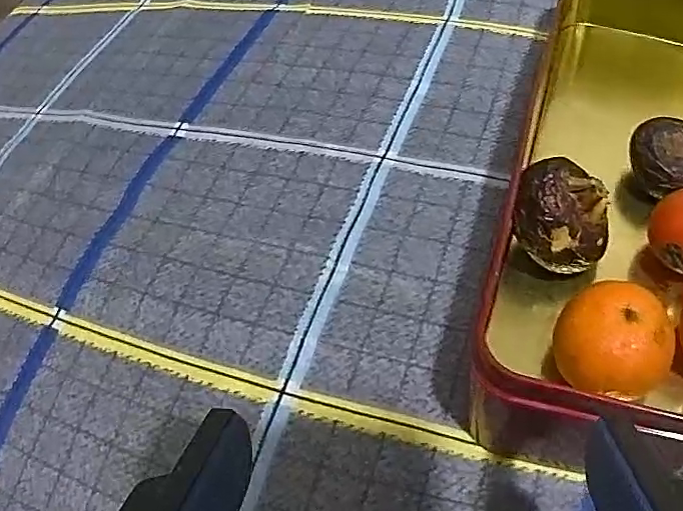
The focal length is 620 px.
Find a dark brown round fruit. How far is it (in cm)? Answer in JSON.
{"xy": [560, 215], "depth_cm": 19.4}
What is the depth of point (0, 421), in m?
0.188
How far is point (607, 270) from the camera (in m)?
0.216
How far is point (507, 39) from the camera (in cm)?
30.3
